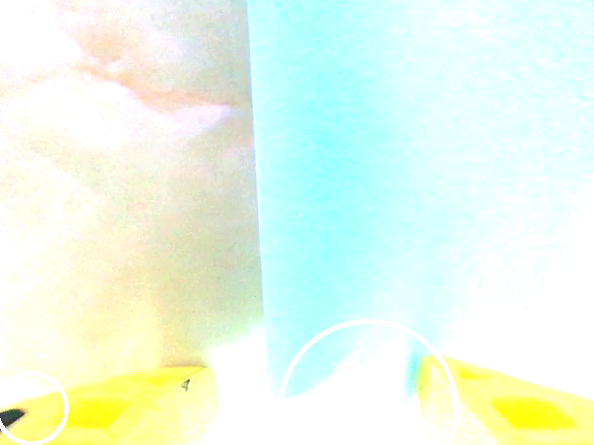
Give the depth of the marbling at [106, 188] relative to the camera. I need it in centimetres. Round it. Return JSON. {"answer_cm": 7}
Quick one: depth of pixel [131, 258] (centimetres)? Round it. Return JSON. {"answer_cm": 7}
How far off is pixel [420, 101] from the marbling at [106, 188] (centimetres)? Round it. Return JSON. {"answer_cm": 6}
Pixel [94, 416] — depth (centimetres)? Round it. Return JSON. {"answer_cm": 7}
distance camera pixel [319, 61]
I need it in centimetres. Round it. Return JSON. {"answer_cm": 7}
